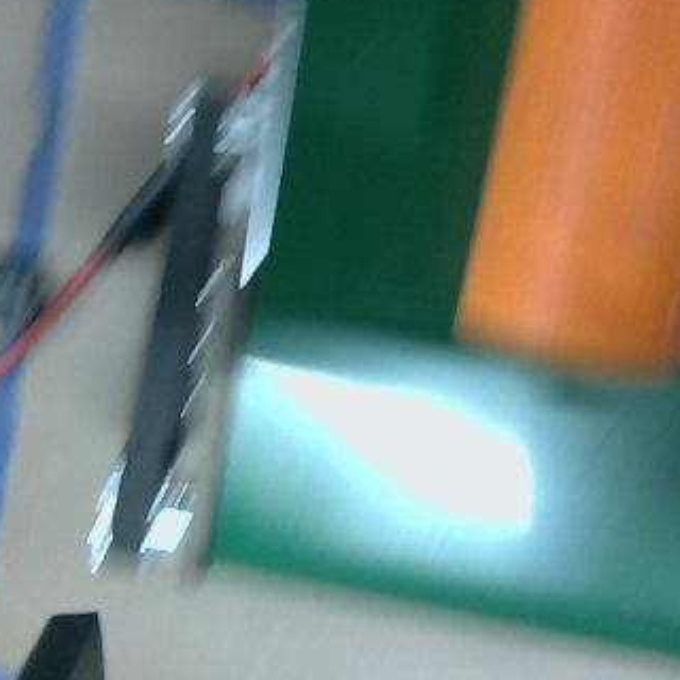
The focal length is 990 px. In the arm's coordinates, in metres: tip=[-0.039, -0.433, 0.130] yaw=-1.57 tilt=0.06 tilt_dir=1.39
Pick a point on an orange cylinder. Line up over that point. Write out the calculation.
Orange cylinder: pixel (644, 7)
Where the gripper would land: (390, 495)
Offset right in the image ≈ 0.049 m
Offset up in the image ≈ 0.105 m
Image right, in the arm's axes = (cos(yaw), sin(yaw)) = (cos(-1.57), sin(-1.57)) = (0.001, -1.000)
Image up, in the arm's axes = (-sin(yaw), cos(yaw)) = (1.000, 0.001)
Move = offset right × image right + offset up × image up = 0.049 × (0.001, -1.000) + 0.105 × (1.000, 0.001) = (0.105, -0.049) m
Goal = tip + move = (-0.039, -0.433) + (0.105, -0.049) = (0.066, -0.482) m
Distance to move = √(0.105² + (-0.049)²) = 0.116 m
Lined up already (within 0.02 m)? 0.116 ≥ 0.02, so no
